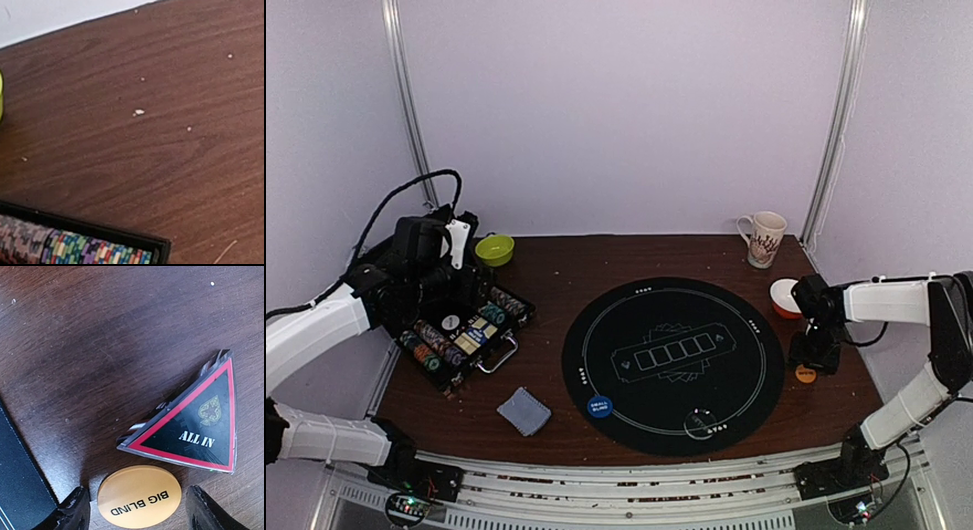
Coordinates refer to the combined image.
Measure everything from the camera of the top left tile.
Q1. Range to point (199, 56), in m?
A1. 0.468 m

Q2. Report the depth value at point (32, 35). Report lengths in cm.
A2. 51.3 cm

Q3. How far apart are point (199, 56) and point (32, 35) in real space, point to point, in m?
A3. 0.219 m

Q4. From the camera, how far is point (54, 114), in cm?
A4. 42.6 cm

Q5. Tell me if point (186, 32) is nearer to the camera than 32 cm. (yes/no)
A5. no

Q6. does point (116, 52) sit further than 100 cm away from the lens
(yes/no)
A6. no

